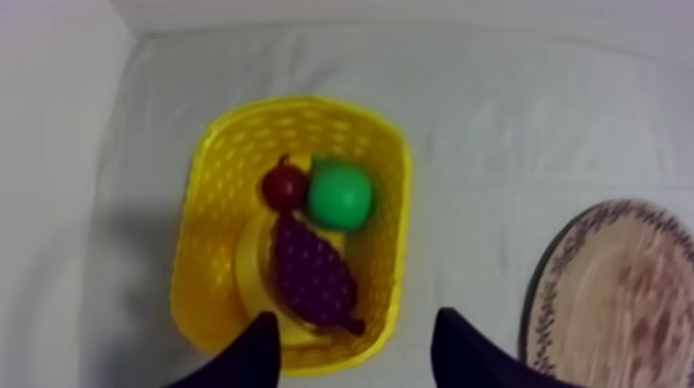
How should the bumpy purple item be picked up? Grip it gently across its narrower middle and lift it straight up, clear of the sides around it.
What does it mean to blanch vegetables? Boil them briefly, then cool them quickly
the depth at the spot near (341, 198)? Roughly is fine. 15 inches.
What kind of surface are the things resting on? A pale grey, slightly wrinkled surface
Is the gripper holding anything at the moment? No, it's holding nothing
